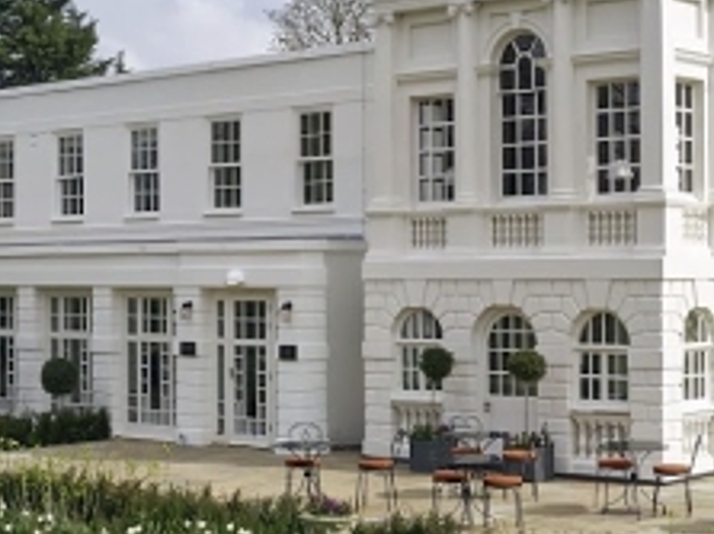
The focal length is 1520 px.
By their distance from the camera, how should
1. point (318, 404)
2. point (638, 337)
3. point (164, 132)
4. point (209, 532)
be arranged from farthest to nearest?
point (164, 132)
point (318, 404)
point (638, 337)
point (209, 532)

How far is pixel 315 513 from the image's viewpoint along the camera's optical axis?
1550 centimetres

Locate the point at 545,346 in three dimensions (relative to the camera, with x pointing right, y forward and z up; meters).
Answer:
(2.68, 21.43, -1.14)

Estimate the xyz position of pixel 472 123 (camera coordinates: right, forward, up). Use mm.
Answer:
(1709, 22400, 2135)

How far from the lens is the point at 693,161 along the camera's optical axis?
21456 mm

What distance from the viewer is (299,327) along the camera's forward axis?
79.7ft

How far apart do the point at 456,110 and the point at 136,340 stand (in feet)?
26.3

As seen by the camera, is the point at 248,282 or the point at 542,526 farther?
the point at 248,282

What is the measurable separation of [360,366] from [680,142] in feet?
21.6

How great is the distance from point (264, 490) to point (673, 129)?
746 cm

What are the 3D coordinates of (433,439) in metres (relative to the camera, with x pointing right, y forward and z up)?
(1.10, 21.57, -2.45)

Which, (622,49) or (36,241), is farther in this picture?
(36,241)

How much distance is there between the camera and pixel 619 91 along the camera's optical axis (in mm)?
21263

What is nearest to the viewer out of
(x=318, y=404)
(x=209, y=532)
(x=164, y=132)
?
(x=209, y=532)

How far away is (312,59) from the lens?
1037 inches

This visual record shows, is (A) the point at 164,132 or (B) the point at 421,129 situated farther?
(A) the point at 164,132

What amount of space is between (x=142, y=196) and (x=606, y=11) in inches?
460

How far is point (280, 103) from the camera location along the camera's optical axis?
88.3ft

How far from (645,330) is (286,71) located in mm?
9244

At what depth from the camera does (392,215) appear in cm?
2337

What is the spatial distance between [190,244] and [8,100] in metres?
8.22

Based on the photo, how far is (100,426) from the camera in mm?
26853

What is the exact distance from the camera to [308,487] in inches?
734
